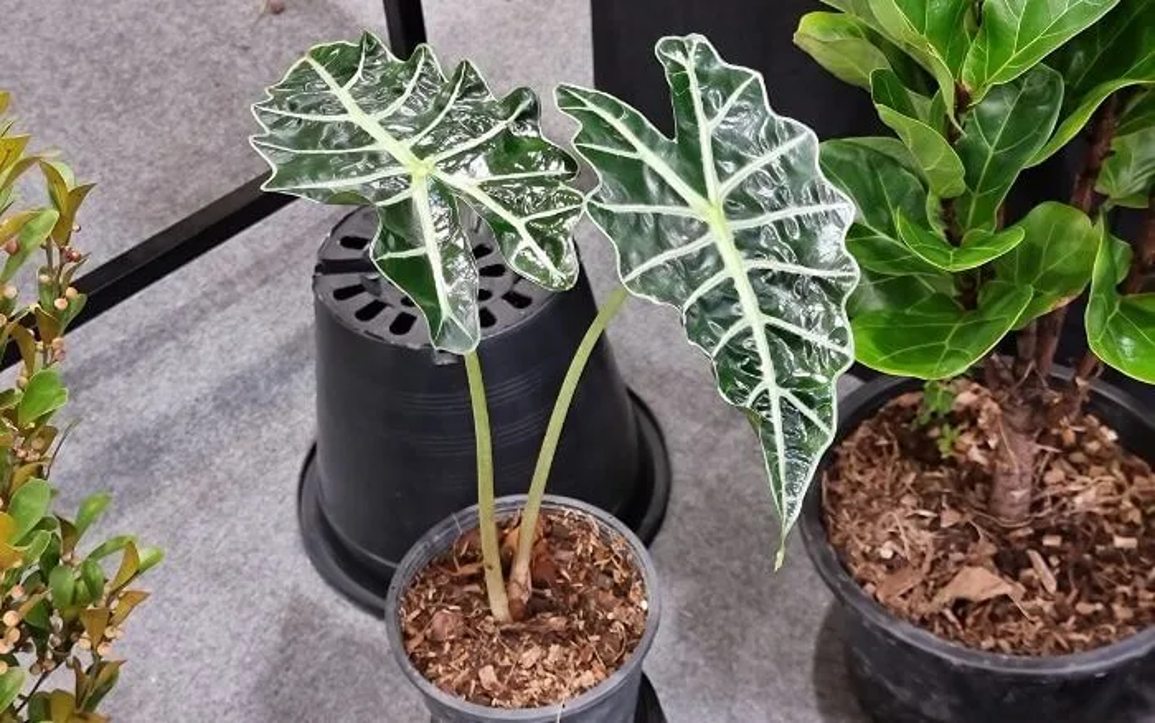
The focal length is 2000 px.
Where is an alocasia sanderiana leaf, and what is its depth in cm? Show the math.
Location: (731, 243)
Endpoints: (657, 45), (796, 515)
Span in pixels = sqrt((796 - 657)^2 + (515 - 45)^2) = 490 px
Actual span: about 23.2 cm
Distance = focal length * actual span / span in pixels = 2000 * 23.2 / 490 = 94.7 cm
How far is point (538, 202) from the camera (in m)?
0.976
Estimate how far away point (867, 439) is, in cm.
124.3
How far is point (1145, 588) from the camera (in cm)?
116.3
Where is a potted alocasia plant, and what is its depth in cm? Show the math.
Location: (670, 243)
Endpoints: (576, 89), (576, 718)
Span in pixels = 718 - 89 = 629 px
Actual span: about 30.5 cm
Distance = focal length * actual span / span in pixels = 2000 * 30.5 / 629 = 97.0 cm
